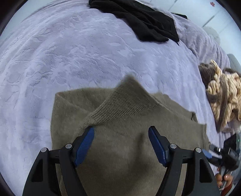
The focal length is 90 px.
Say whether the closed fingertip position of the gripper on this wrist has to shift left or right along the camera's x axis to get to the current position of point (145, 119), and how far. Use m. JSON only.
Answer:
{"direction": "right", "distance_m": 0.040}

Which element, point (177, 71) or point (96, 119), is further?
point (177, 71)

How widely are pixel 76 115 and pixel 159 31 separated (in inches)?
17.36

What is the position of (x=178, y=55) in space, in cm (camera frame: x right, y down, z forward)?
(24.8, -19.7, 30.6)

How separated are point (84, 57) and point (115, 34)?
13.0 centimetres

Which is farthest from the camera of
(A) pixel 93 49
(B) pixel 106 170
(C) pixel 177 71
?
(C) pixel 177 71

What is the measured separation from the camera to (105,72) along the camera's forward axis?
168 millimetres

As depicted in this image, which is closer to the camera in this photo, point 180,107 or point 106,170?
point 106,170

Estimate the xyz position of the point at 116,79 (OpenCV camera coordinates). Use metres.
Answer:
(-0.007, -0.043, 0.172)

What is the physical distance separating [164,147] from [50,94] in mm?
174

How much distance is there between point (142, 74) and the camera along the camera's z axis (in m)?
0.19

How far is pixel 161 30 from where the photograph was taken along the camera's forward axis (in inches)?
12.01

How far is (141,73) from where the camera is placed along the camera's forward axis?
194 millimetres

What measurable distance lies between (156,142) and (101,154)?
7.4 cm

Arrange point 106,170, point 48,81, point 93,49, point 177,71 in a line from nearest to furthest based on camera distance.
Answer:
point 106,170 < point 48,81 < point 93,49 < point 177,71

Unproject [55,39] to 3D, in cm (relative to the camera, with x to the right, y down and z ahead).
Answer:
(-15.5, -14.9, 14.3)

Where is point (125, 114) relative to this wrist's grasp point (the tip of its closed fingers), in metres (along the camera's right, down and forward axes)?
(0.008, -0.017, 0.005)

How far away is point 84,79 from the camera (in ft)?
0.50

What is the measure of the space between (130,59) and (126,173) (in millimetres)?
222

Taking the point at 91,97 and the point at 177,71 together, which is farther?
the point at 177,71

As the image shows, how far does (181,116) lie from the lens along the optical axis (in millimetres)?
181

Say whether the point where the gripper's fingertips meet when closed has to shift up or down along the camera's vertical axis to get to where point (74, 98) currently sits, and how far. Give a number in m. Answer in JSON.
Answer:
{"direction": "up", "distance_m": 0.040}

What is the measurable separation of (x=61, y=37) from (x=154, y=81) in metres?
0.25

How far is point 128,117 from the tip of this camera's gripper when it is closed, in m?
0.02

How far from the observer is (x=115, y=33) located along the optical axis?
0.701 feet

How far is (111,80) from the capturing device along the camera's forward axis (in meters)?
0.17

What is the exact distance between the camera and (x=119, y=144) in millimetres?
122
